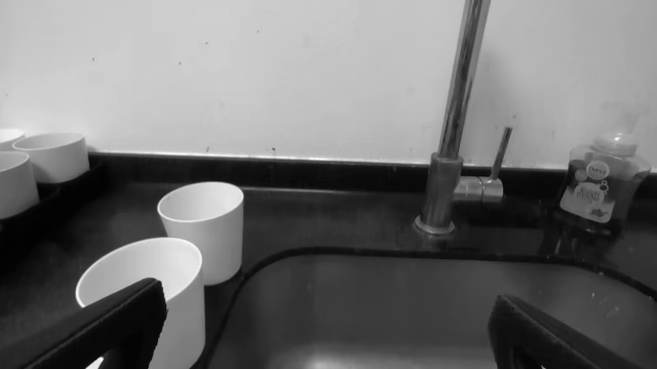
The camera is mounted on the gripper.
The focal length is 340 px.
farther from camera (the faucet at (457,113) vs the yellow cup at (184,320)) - The faucet.
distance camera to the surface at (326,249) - 0.394 metres.
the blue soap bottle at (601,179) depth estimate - 0.419 metres.
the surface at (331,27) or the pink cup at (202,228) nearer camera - The pink cup at (202,228).
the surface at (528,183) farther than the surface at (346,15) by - 0.082 metres.
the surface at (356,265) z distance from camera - 0.397 metres.
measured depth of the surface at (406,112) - 0.475 metres.
